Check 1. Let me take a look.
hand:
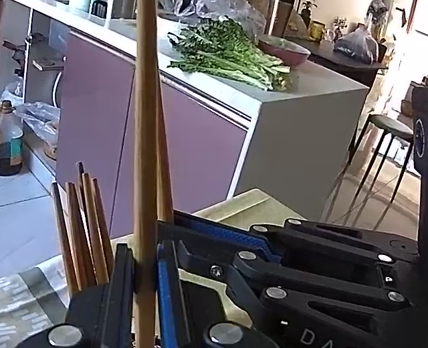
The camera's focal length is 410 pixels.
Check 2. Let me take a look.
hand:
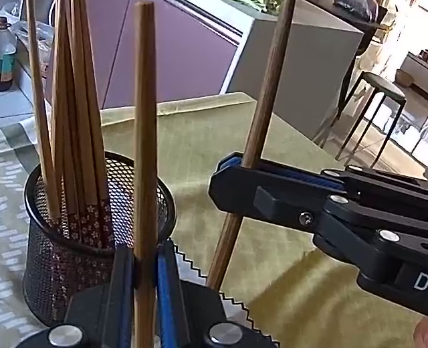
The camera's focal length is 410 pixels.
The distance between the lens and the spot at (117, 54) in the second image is 113.6 centimetres.
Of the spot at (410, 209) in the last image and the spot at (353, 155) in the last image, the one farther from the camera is the spot at (353, 155) in the last image.
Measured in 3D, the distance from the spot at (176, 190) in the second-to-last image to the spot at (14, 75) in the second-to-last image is 120.8 centimetres.
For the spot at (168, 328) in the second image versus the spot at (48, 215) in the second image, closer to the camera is the spot at (168, 328) in the second image.
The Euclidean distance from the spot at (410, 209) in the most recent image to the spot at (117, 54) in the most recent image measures 109.4 centimetres.
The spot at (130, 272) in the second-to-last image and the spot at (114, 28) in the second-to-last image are 118.5 centimetres apart.
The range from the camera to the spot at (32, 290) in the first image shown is 37.5 centimetres.
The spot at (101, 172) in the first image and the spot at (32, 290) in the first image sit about 100.5 centimetres from each other.
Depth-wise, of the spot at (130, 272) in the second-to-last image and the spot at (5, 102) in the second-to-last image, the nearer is the spot at (130, 272) in the second-to-last image.
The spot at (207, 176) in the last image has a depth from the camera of 44.4 centimetres.
